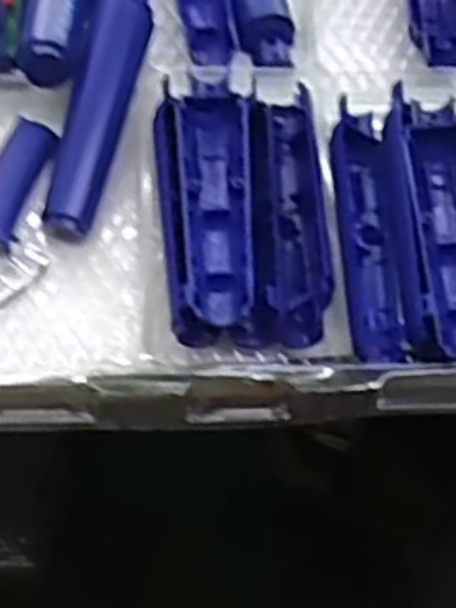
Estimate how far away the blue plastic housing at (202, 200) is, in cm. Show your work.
Edges: (199, 84), (211, 345)
Physical span: about 14.5 cm
Span in pixels = sqrt((211 - 199)^2 + (345 - 84)^2) = 261 px
Focal length: about 930 px
Distance = focal length * physical span / span in pixels = 930 * 14.5 / 261 = 51.7 cm
